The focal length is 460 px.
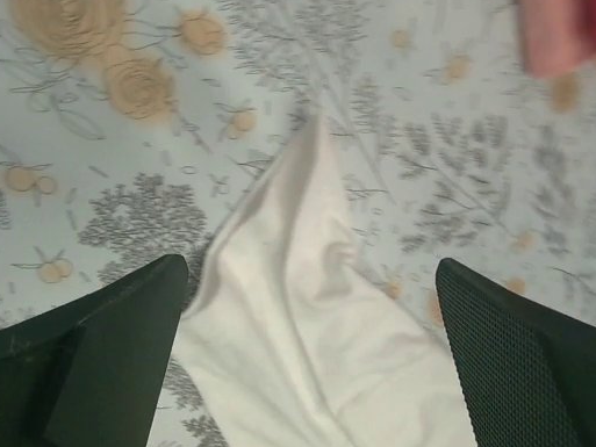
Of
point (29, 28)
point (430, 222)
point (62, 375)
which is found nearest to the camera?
point (62, 375)

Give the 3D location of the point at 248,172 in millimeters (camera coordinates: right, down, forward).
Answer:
(-25, -26, 234)

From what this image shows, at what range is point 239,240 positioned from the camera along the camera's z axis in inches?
9.60

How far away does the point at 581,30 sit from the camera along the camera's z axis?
0.807 ft

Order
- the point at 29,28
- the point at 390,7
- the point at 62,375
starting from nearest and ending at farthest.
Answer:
the point at 62,375
the point at 29,28
the point at 390,7

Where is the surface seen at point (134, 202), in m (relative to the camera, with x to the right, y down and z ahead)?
(-0.079, -0.010, 0.222)

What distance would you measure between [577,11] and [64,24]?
0.260 meters

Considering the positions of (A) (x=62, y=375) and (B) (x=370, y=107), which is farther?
(B) (x=370, y=107)

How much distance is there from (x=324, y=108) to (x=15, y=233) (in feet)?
0.521

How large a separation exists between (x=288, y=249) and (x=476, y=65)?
5.85 inches

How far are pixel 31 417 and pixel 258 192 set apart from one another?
0.571ft

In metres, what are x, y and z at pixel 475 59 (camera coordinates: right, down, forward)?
(0.101, -0.093, 0.251)

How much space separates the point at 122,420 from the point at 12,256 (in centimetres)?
14.6

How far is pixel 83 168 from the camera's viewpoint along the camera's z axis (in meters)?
0.211

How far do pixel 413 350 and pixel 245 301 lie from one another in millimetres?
124

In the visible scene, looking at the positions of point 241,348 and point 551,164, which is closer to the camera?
point 241,348

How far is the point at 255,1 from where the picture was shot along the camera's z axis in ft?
0.685

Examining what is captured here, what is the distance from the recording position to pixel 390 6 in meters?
0.228

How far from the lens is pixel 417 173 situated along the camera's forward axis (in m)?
0.263

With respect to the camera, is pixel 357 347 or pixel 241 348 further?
pixel 357 347

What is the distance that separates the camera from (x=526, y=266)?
31.3cm

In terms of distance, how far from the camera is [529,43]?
10.12 inches

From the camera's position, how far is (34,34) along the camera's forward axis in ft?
0.620
